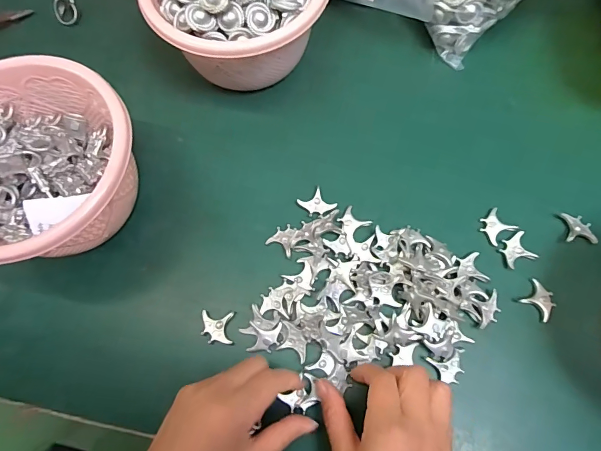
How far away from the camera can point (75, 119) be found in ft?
1.027

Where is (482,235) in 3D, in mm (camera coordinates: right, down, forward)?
(149, 8, 320)

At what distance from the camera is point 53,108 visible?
32.0 centimetres

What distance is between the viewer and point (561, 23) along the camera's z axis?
376 mm

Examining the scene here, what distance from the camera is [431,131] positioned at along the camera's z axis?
0.365 meters

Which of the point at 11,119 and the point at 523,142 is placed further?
the point at 523,142

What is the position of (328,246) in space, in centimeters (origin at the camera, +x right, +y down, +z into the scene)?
(2.3, 1.7, 31.6)

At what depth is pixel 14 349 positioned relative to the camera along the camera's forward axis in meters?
0.295

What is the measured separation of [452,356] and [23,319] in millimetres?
327

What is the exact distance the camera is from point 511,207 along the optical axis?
334 millimetres

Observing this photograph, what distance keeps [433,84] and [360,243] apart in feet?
0.585

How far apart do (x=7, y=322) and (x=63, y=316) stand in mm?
46

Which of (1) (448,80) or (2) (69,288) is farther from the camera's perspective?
(1) (448,80)

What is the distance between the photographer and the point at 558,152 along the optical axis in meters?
0.343

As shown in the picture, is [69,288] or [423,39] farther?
[423,39]

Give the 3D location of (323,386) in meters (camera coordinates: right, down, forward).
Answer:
(0.016, 0.111, 0.269)

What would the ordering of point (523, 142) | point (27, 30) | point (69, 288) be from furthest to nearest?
1. point (27, 30)
2. point (523, 142)
3. point (69, 288)

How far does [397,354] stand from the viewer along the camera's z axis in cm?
28.9

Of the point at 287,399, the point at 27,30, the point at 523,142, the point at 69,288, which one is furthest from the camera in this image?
the point at 27,30

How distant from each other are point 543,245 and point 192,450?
29.6cm

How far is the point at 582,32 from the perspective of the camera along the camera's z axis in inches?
14.76

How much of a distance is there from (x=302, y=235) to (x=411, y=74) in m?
0.194

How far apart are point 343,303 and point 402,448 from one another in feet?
0.354
